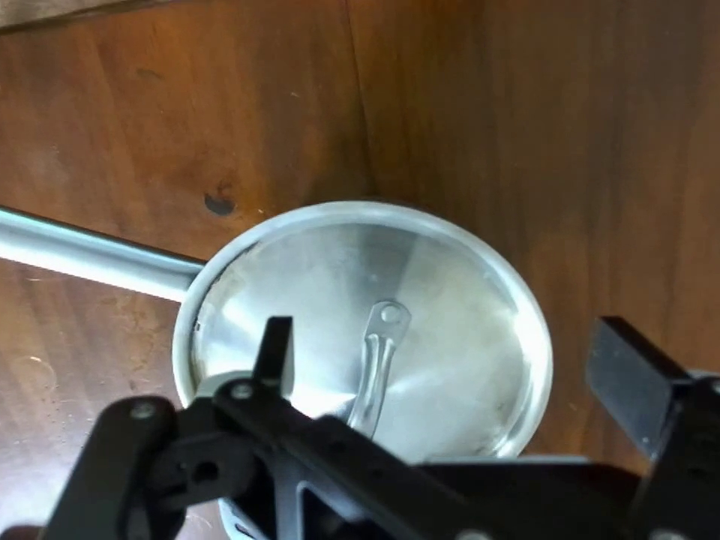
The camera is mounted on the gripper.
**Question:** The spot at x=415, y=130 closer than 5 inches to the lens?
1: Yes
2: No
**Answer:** 2

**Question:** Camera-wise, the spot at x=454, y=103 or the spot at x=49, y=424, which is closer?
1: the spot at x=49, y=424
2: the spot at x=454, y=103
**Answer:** 2

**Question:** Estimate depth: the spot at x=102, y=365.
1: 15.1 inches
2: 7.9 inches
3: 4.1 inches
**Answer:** 1

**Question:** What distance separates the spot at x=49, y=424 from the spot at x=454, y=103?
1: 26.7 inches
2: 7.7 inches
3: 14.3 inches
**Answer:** 3

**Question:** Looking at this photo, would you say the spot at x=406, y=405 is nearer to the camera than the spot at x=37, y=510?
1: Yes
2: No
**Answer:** 1

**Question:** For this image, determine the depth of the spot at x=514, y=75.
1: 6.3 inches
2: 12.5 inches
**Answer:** 2

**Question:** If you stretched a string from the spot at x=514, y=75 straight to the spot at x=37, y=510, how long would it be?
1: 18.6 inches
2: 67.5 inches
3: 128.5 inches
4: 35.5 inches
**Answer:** 1

